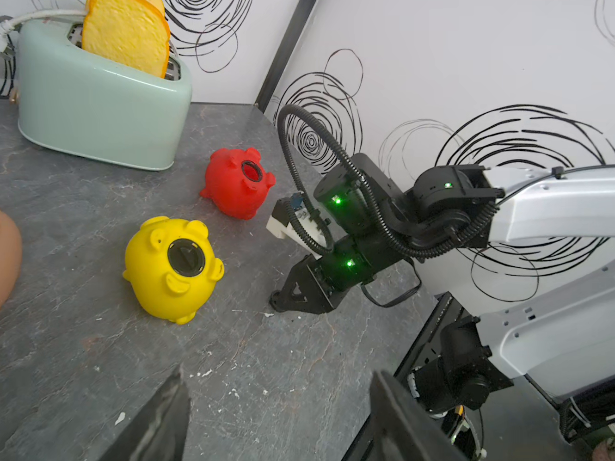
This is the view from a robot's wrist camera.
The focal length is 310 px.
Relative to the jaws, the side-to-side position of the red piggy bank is 6.4 centimetres to the left.
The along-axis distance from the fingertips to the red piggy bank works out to 41.4 centimetres.
